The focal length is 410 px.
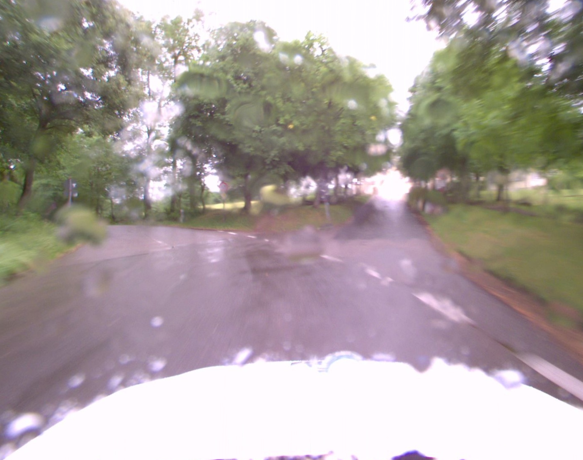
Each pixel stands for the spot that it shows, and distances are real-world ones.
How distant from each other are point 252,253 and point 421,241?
7.18 m

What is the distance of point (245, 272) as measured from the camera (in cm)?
981

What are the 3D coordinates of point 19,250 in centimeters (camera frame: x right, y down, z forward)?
(-798, 57, 1272)

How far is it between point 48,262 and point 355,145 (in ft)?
72.3

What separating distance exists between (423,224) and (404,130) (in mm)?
17989

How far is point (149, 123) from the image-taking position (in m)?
43.2

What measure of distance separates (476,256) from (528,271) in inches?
118

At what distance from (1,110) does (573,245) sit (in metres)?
23.9

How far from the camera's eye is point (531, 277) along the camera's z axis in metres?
7.15

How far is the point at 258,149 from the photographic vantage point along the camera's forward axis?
81.2ft

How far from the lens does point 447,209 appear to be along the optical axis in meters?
28.2

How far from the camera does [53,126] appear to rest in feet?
82.6

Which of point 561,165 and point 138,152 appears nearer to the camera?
point 561,165

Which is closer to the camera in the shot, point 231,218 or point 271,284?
point 271,284

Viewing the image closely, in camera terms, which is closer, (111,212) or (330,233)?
(330,233)

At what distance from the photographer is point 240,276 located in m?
9.21

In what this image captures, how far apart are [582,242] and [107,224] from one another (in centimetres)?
4598

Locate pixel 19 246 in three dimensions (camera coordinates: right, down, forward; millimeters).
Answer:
(-8662, 464, 13807)

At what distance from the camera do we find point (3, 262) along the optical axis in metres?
10.9

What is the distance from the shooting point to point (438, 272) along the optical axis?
9.20 meters

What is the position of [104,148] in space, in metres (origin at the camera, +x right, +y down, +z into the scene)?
(-21.78, -9.51, 49.13)

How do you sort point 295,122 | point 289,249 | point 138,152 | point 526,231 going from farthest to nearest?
1. point 138,152
2. point 295,122
3. point 289,249
4. point 526,231

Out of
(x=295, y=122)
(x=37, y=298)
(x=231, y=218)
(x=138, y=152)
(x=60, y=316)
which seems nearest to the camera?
(x=60, y=316)
